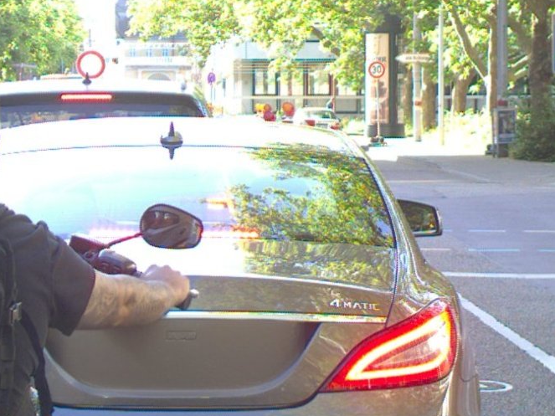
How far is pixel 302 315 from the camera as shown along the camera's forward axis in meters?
8.04

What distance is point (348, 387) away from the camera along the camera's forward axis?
26.2ft

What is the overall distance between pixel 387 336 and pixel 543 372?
26.6 ft

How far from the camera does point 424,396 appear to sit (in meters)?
8.08

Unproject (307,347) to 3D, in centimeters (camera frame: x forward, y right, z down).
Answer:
(804, 8, 39)

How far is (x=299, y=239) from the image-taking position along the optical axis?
27.9 ft

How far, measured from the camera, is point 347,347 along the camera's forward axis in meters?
8.01

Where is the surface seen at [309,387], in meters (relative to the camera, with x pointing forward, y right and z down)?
(7.93, 0.09, 0.49)

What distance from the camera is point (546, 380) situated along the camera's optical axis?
15.5 metres

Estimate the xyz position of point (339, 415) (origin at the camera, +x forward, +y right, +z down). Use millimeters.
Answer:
(8024, 173, 574)

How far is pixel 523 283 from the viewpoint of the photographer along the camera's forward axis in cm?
2380

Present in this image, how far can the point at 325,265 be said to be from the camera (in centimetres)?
817

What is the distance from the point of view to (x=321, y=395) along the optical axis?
799 centimetres
